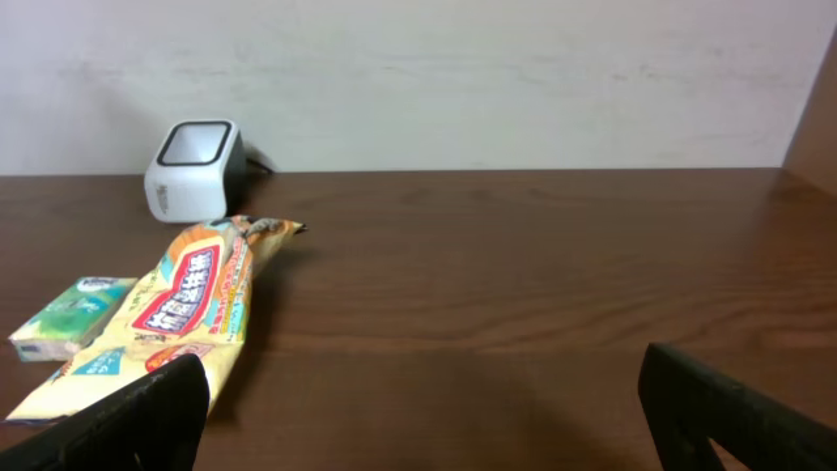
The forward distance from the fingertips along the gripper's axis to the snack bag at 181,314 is 0.18 metres.
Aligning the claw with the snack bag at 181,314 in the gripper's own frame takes 0.17 metres to the left and 0.11 metres down.
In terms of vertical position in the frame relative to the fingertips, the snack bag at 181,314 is further up.
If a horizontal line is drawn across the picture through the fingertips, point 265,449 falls below it.
